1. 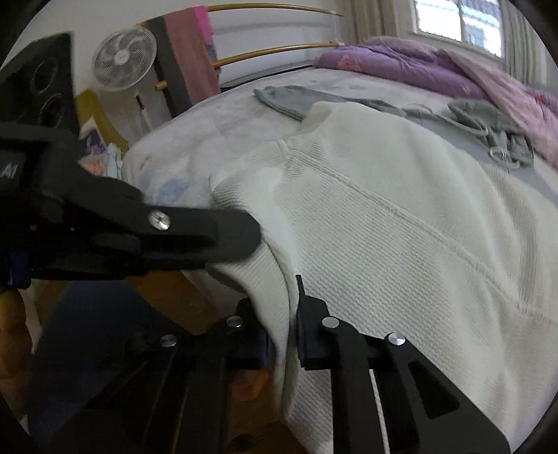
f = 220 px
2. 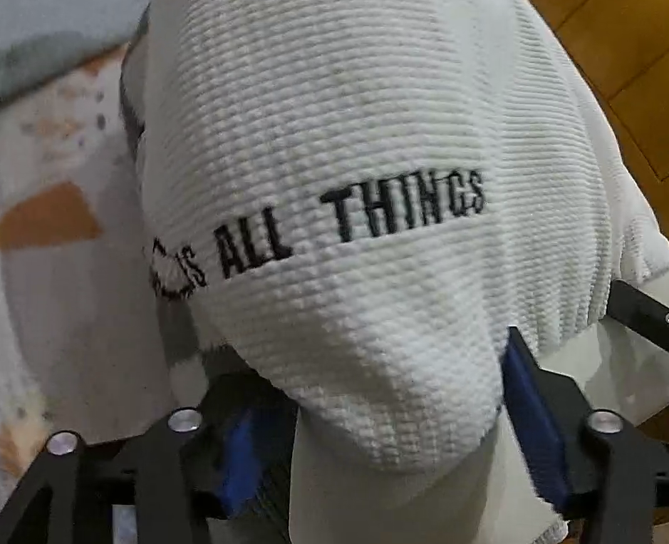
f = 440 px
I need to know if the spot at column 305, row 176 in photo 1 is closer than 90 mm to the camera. No.
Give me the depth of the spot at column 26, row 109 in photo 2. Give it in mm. 199 mm.
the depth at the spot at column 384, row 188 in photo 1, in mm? 145 mm.
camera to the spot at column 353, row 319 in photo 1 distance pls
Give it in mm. 101 mm.
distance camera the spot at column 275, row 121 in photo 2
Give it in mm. 76 mm.
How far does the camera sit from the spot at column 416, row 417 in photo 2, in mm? 87 mm.
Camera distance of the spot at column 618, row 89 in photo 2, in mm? 615 mm.
